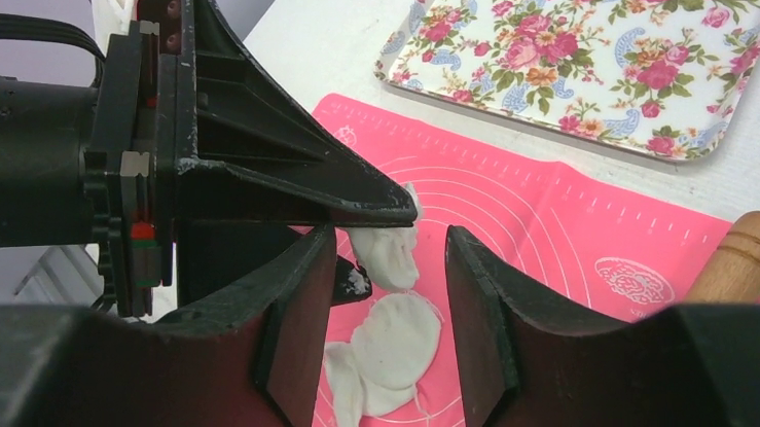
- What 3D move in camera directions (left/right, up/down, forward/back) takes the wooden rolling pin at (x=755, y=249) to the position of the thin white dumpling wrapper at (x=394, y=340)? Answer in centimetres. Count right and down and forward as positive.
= (-19.4, 7.7, 8.2)
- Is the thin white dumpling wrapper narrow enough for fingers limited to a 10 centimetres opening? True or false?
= True.
